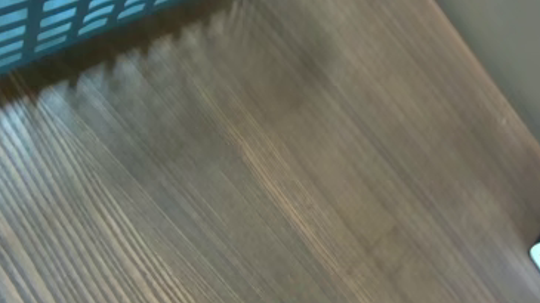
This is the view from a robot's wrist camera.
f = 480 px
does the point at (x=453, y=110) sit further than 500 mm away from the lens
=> Yes
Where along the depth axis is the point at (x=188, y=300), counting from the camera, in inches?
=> It's about 15 in away.
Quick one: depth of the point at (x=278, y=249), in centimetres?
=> The point at (x=278, y=249) sits about 44 cm away.
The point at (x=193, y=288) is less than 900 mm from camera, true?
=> Yes
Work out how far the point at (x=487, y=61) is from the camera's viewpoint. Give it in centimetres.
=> Close to 66 cm.
